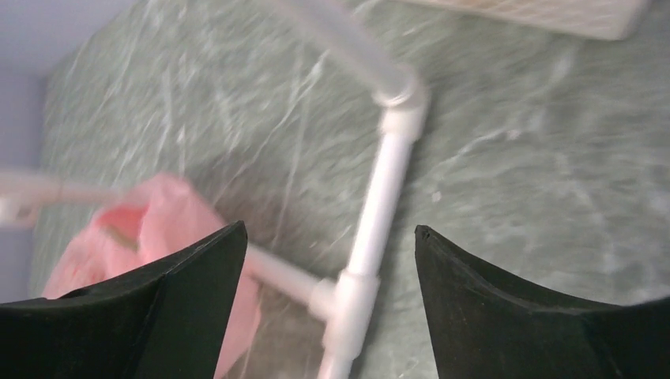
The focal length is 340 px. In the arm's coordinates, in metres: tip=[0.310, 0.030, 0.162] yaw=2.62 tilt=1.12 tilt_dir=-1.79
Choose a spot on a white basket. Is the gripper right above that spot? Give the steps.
White basket: at (596, 19)
Where the gripper would land: (434, 237)
Gap right in the image ≈ 0.123 m
Gap up in the image ≈ 0.149 m
Image right, in the arm's axes = (cos(yaw), sin(yaw)) = (cos(2.62), sin(2.62)) = (-0.867, 0.498)
Image up, in the arm's axes = (-sin(yaw), cos(yaw)) = (-0.498, -0.867)
Move = gap right * image right + gap up * image up = 0.123 * (-0.867, 0.498) + 0.149 * (-0.498, -0.867) = (-0.181, -0.068) m
Target = tip + move = (0.310, 0.030) + (-0.181, -0.068) = (0.129, -0.038) m
Distance to move = sqrt((-0.181)^2 + (-0.068)^2) = 0.193 m
Lined up (within 0.02 m)? 0.193 >= 0.02, so no
